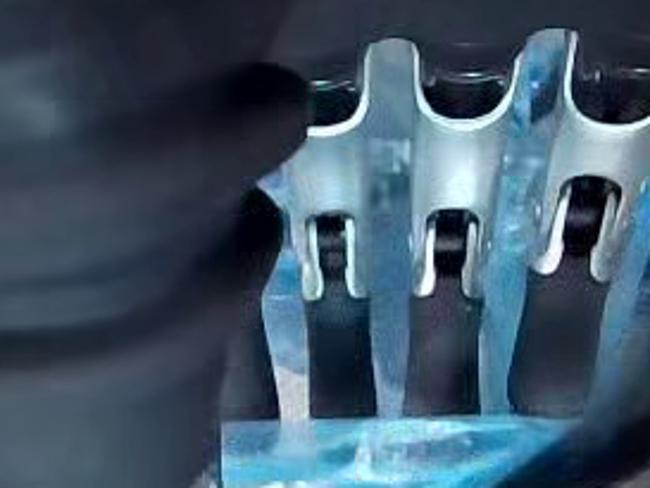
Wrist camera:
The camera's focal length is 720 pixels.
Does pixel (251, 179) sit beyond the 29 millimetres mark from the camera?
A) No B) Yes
B) Yes
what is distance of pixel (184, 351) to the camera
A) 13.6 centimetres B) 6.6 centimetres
B) 6.6 centimetres
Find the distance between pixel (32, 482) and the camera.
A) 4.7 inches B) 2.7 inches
B) 2.7 inches
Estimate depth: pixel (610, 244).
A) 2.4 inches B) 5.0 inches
B) 5.0 inches
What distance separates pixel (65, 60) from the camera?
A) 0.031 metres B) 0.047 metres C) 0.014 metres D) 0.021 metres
B) 0.047 metres
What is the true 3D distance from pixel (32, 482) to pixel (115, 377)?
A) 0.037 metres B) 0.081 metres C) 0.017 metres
C) 0.017 metres
